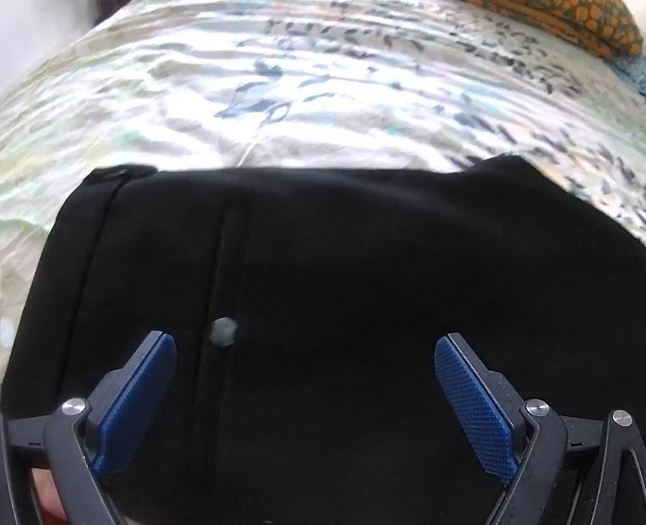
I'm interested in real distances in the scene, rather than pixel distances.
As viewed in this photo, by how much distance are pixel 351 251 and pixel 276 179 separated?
0.051 m

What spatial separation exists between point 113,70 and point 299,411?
0.437 meters

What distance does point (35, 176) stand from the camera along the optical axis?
20.9 centimetres

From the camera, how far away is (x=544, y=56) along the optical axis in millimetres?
569

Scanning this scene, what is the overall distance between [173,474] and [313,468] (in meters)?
0.053

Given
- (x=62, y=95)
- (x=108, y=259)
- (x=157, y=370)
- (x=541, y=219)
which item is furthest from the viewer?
(x=62, y=95)

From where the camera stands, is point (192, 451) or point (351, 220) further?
point (351, 220)

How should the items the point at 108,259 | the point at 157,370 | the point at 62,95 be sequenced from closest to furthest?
the point at 157,370 < the point at 108,259 < the point at 62,95

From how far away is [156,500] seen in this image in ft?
0.319

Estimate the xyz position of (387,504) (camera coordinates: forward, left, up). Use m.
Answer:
(0.104, -0.026, -0.092)

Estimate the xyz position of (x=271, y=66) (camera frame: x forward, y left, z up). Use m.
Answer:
(0.321, 0.053, 0.211)

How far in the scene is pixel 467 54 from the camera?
0.417m

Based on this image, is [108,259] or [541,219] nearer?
[108,259]

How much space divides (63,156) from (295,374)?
0.275m

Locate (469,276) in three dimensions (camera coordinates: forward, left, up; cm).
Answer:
(15.9, -7.3, -0.7)

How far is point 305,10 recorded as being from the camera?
0.445 m

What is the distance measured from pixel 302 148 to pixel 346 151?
1.30 inches

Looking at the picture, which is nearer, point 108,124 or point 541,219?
point 541,219

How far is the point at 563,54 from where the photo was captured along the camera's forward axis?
619 mm

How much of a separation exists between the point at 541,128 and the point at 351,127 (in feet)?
0.834

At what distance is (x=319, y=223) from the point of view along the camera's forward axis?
0.502 feet

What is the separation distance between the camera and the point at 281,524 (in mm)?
97

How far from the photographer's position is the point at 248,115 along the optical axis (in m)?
0.268
